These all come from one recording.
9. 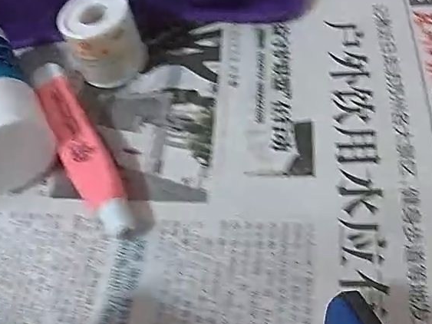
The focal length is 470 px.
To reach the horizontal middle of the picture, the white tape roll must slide right.
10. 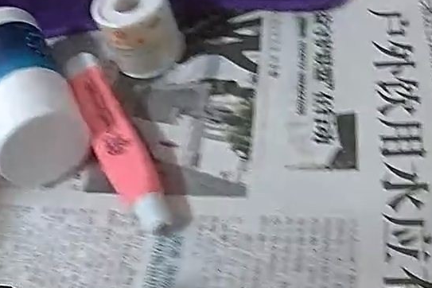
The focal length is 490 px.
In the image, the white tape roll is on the left.
